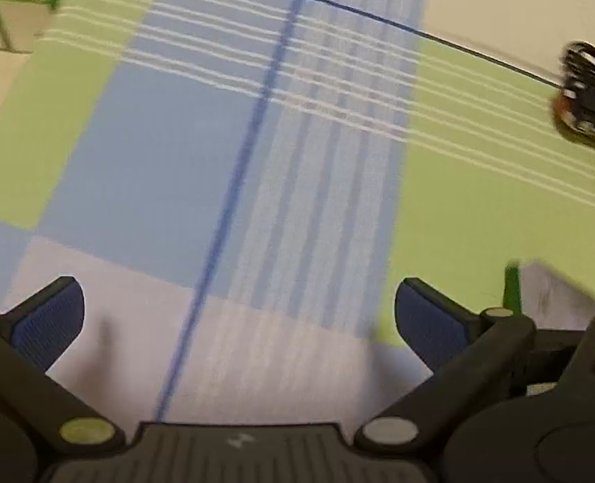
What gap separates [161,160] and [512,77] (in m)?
0.204

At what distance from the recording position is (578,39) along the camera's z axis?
0.983 feet

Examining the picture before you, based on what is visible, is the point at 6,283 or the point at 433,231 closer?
the point at 6,283

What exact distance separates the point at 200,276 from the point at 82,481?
157 millimetres

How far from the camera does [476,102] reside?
0.865ft

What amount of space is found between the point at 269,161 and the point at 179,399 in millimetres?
111

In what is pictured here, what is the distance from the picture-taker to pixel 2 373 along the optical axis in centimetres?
7.2

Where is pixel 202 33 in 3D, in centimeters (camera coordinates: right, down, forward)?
(-4.8, -10.6, 24.7)

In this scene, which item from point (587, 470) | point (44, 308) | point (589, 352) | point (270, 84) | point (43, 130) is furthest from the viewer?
point (270, 84)

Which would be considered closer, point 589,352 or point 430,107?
point 589,352

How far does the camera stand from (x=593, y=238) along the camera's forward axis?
0.251 metres

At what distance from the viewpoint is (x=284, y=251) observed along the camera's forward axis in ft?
0.718

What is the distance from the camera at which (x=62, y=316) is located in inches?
4.70

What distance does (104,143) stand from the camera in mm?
219

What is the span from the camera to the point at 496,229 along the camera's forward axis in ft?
0.791

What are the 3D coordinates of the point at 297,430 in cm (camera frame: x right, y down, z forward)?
(0.0, 2.6, 6.6)

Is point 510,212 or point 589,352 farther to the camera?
point 510,212

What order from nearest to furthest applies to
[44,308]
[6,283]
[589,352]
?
1. [589,352]
2. [44,308]
3. [6,283]

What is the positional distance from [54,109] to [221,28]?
0.316ft

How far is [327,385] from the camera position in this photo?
0.204m

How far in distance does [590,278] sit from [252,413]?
18.2cm

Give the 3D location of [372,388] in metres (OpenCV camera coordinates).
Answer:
(0.031, 0.061, 0.207)

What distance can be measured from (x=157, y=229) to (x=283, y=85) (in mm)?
95
